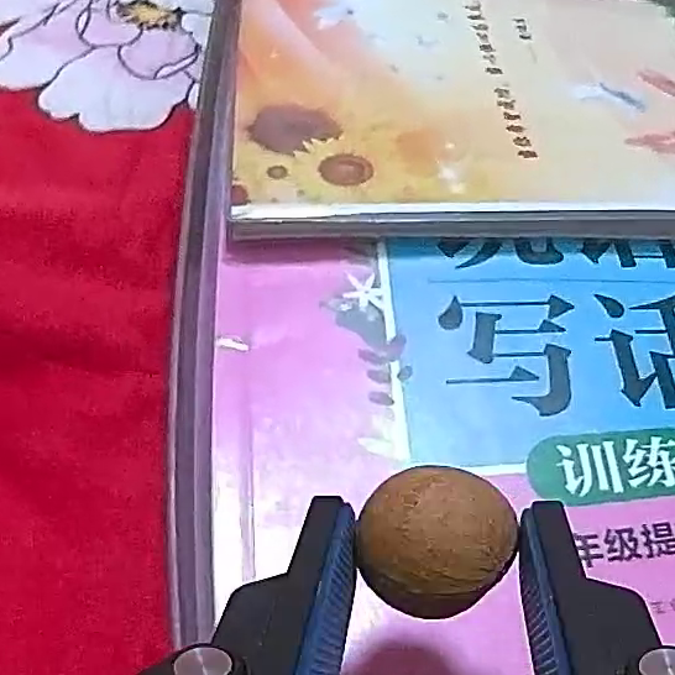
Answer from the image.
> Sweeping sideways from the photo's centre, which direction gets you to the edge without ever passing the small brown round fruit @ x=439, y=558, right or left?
left
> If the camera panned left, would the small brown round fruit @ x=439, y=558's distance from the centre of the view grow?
yes
